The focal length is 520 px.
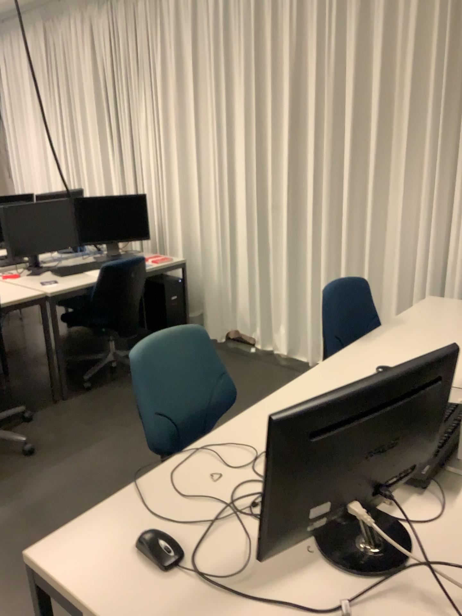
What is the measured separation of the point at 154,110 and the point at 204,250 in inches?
47.2

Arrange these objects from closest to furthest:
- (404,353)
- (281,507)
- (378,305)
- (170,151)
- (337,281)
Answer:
(281,507)
(404,353)
(337,281)
(378,305)
(170,151)

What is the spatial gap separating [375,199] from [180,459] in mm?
2279

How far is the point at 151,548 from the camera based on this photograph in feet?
3.41

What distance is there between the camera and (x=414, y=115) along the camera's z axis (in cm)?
287

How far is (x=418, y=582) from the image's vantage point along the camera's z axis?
97 centimetres

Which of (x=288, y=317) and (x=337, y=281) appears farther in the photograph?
(x=288, y=317)

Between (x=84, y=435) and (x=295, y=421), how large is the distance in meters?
2.35

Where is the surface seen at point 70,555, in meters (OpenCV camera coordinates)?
(-0.33, 0.52, 1.06)

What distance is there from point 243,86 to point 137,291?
1.58m

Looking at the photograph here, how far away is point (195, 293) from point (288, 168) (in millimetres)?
1399

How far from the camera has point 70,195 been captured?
3.95 meters

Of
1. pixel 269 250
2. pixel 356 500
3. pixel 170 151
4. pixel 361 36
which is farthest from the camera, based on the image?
pixel 170 151

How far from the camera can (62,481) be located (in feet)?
8.23

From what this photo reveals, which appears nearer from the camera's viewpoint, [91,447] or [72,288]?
[91,447]

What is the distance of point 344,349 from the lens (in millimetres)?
2232

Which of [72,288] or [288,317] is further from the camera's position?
[288,317]

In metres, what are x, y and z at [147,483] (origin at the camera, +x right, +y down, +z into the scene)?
(-0.21, 0.45, 1.27)

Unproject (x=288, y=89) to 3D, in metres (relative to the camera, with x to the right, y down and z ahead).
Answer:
(0.38, -1.37, 3.34)

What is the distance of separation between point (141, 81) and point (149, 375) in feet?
10.7

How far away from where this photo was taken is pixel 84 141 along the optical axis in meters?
4.75

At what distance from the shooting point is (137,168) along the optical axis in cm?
441

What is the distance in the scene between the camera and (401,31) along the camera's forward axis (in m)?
2.82
